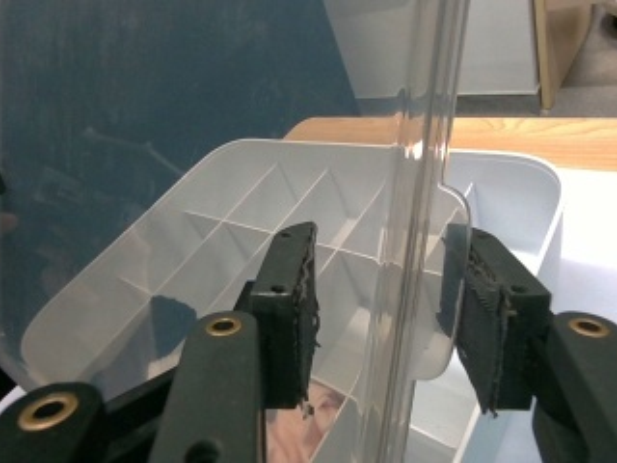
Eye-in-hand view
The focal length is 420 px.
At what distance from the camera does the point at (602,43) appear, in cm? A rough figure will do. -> 141 cm
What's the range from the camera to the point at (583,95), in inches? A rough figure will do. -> 49 in
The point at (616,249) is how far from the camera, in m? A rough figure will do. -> 0.25 m
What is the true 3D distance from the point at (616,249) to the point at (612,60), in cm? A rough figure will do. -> 148 cm
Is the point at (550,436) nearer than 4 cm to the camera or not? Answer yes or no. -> No
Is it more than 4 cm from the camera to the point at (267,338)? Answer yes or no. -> Yes
